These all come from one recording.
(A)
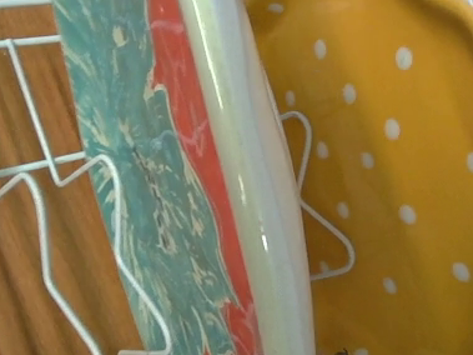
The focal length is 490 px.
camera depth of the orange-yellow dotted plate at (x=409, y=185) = 19 cm
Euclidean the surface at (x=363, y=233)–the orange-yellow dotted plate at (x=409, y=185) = 4 cm
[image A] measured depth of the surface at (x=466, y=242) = 16 cm
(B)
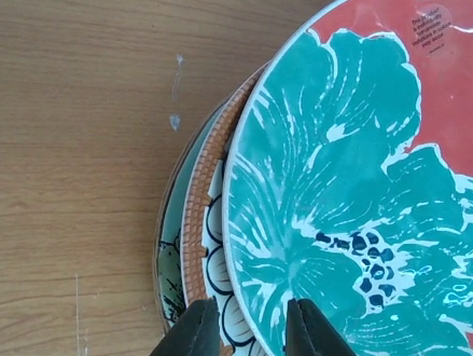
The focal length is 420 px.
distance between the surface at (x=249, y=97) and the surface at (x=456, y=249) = 13 cm
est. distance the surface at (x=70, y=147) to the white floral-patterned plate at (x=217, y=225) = 9 cm
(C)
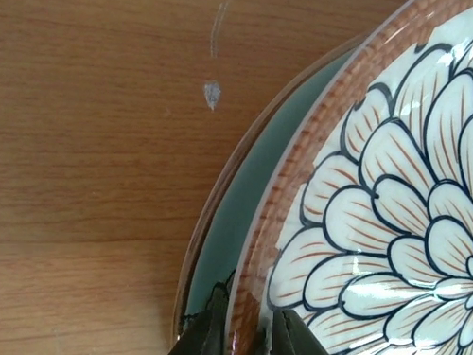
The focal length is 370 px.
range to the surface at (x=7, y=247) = 11 cm
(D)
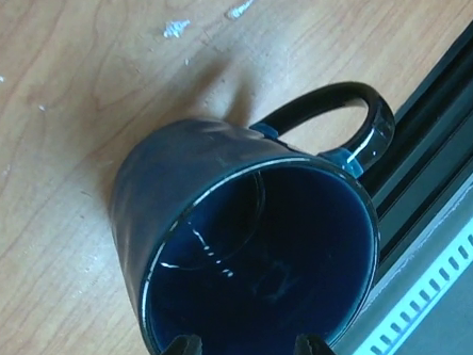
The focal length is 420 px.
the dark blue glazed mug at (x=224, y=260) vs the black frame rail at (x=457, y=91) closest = The dark blue glazed mug
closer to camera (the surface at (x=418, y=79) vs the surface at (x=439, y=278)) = The surface at (x=418, y=79)
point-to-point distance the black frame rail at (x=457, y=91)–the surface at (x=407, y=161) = 5 cm
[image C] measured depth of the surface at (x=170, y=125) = 11 cm
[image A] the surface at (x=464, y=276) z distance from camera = 17 cm
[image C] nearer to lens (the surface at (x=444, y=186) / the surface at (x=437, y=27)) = The surface at (x=437, y=27)
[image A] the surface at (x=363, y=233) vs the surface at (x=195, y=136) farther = The surface at (x=363, y=233)
